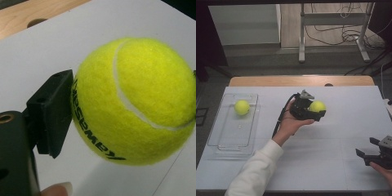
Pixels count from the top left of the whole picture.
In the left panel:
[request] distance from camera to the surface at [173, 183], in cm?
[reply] about 18.5 cm
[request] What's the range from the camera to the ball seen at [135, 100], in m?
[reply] about 0.076 m
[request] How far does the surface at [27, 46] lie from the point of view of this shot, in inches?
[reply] about 11.3 in
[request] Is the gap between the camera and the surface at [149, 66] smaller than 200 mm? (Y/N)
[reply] Y
